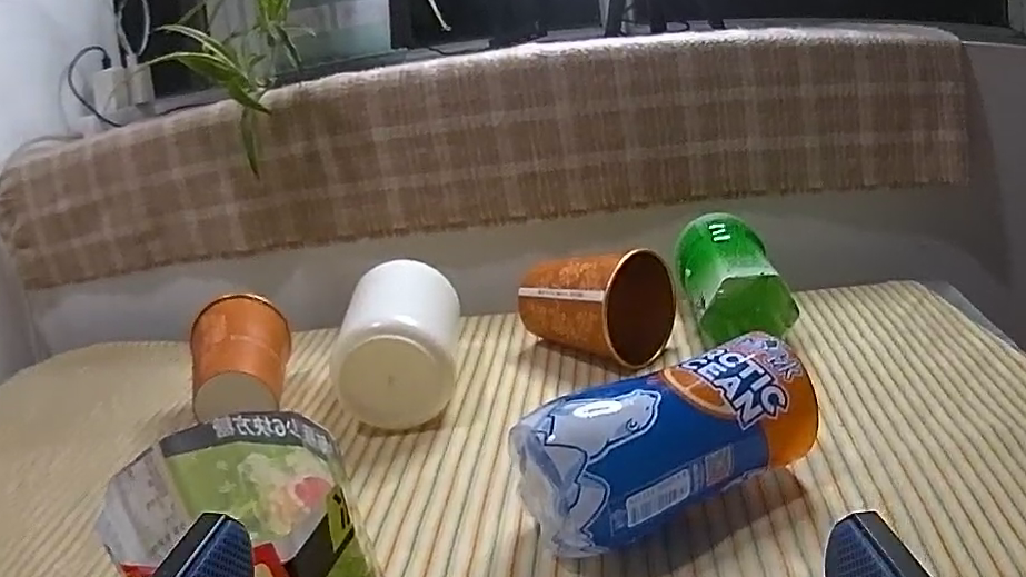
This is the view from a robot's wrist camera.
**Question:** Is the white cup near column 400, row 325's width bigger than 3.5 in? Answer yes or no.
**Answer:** No.

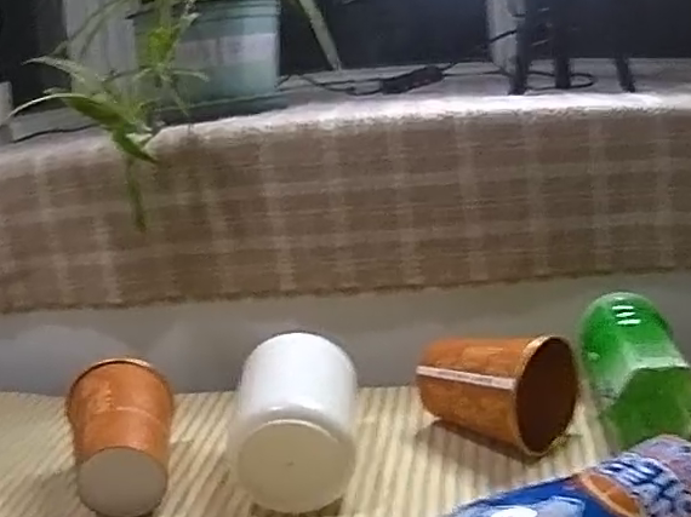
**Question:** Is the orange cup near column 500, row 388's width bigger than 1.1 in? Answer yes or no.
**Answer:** Yes.

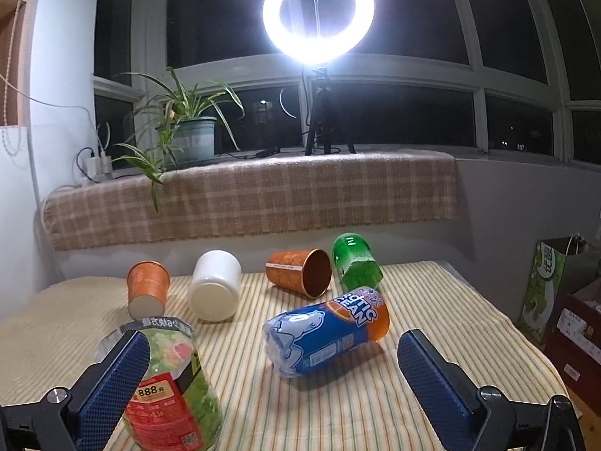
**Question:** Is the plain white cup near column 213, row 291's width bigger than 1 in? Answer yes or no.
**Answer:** Yes.

